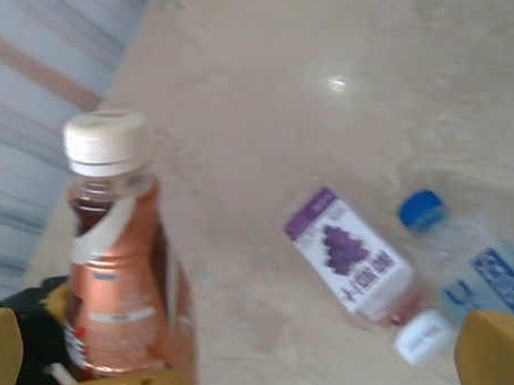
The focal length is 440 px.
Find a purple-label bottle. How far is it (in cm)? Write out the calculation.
Position in the image: (355, 263)
Endpoints: (299, 208), (441, 349)
Apparent size = sqrt((441 - 299)^2 + (349 - 208)^2) = 200 px
Actual size ≈ 14.5 cm
Distance from the camera = focal length * actual size / apparent size = 440 * 14.5 / 200 = 31.9 cm
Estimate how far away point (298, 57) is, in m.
0.497
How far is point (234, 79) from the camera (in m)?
0.545
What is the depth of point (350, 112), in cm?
43.1
